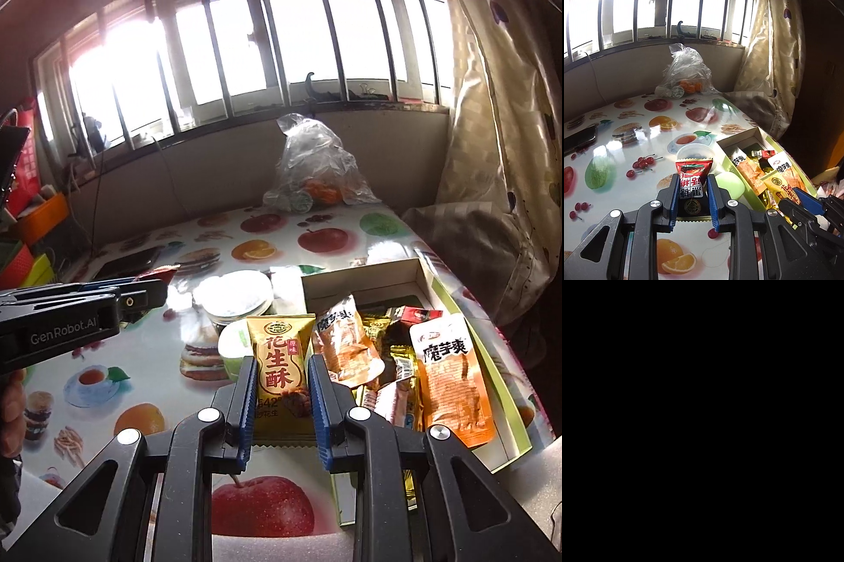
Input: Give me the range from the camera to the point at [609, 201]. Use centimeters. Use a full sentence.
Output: The camera sees the point at [609, 201] at a depth of 18.4 centimeters.
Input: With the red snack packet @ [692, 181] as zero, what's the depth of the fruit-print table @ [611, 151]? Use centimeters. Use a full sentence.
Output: The offset in depth of the fruit-print table @ [611, 151] relative to the red snack packet @ [692, 181] is 15.5 centimeters.
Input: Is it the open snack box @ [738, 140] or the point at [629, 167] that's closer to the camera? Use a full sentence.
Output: Of the open snack box @ [738, 140] and the point at [629, 167], nearest the camera position is the point at [629, 167].
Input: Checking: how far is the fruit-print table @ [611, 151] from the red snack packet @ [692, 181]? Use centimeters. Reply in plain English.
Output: Straight-line distance, the fruit-print table @ [611, 151] to the red snack packet @ [692, 181]: 26.5 centimeters.
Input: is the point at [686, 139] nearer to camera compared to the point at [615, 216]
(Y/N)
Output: N
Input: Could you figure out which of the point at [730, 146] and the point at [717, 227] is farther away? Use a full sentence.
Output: Of the point at [730, 146] and the point at [717, 227], the camera is farther from the point at [730, 146].
